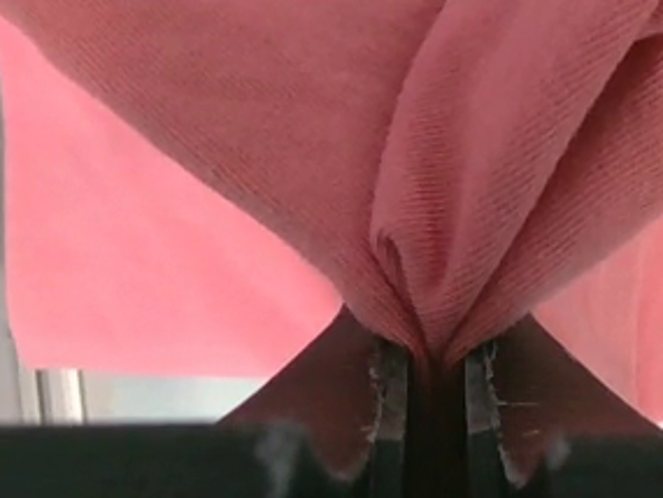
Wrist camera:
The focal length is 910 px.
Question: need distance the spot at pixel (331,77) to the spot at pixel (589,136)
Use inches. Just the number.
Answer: 1.5

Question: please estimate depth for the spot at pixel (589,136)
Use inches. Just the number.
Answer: 4.0

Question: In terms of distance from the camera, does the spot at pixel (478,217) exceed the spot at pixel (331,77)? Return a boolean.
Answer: false

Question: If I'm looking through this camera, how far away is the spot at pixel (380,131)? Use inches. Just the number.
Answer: 4.6

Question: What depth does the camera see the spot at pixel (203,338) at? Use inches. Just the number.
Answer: 13.9

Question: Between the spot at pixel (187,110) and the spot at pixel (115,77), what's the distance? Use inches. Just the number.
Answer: 0.4

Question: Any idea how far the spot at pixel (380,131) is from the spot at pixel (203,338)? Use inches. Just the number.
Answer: 9.7

